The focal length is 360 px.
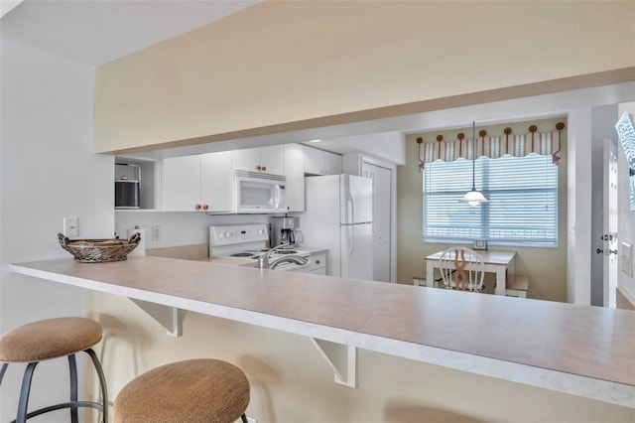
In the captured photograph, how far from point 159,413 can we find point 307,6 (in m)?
1.32

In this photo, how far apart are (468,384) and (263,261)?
99 cm

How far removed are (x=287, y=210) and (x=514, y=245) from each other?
3230 millimetres

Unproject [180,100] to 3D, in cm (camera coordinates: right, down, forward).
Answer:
(-61, -49, 159)

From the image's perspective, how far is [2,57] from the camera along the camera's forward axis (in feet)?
5.35

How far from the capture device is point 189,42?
1.56m

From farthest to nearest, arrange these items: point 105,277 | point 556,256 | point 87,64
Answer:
point 556,256, point 87,64, point 105,277

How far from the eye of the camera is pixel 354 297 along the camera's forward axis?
1.07 metres

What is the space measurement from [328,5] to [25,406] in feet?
6.09

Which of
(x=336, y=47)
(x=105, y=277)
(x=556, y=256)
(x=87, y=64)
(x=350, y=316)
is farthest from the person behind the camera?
(x=556, y=256)

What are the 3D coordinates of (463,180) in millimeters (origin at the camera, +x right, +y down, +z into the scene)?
(2107, -450, 5125)

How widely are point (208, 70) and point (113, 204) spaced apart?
3.63 ft

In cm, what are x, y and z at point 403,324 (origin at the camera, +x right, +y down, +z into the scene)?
(20, 26, 82)

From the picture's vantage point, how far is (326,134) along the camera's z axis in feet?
4.97

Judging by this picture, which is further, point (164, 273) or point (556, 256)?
point (556, 256)

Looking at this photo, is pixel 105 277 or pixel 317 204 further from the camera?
pixel 317 204

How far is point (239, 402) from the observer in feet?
3.45

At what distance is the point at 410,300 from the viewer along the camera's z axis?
1.04 meters

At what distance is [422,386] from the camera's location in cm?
112

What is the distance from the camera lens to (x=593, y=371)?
23.1 inches

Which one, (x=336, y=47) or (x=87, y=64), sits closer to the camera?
(x=336, y=47)

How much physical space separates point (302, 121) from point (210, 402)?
916 mm

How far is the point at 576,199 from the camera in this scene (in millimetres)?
3311
